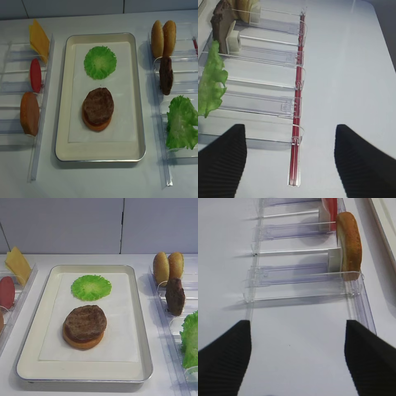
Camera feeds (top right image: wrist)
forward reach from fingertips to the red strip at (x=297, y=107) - 7.9 inches
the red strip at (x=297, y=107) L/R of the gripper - right
